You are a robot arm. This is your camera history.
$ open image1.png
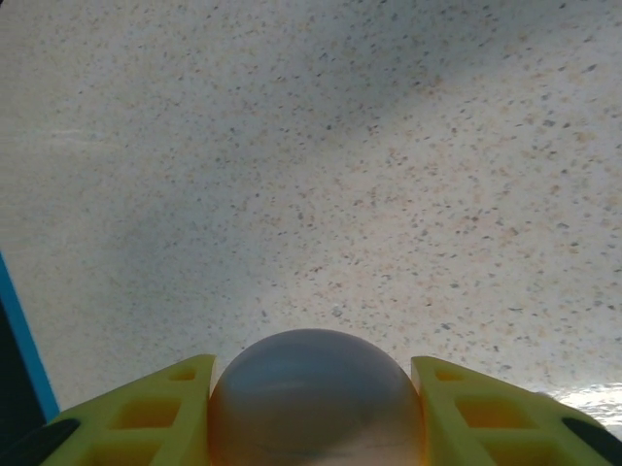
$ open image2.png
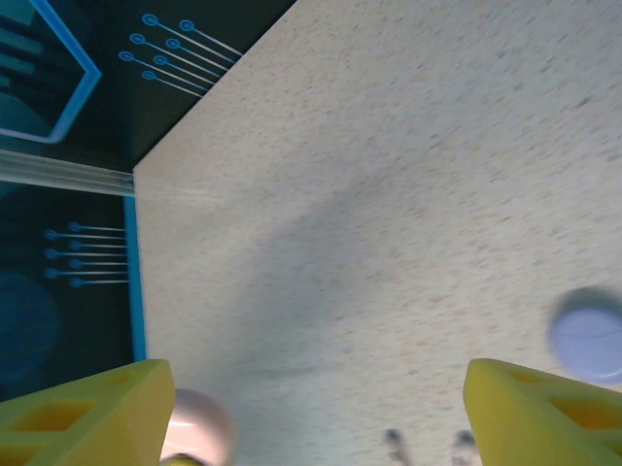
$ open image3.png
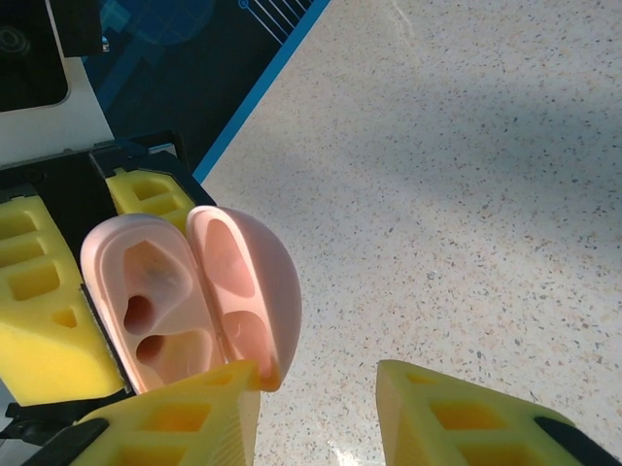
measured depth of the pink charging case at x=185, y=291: 88 millimeters
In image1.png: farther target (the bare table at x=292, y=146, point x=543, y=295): The bare table at x=292, y=146
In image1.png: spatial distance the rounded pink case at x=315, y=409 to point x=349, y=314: 186 millimeters
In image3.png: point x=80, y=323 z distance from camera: 85 millimeters
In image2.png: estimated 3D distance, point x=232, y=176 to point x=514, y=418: 503 millimeters
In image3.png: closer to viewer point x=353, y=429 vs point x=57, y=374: Point x=57, y=374
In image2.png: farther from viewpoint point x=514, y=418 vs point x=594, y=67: Point x=594, y=67
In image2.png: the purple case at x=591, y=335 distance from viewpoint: 231 millimeters
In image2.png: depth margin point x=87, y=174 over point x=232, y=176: 219 millimeters
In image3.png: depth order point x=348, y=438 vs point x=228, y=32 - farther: Point x=228, y=32
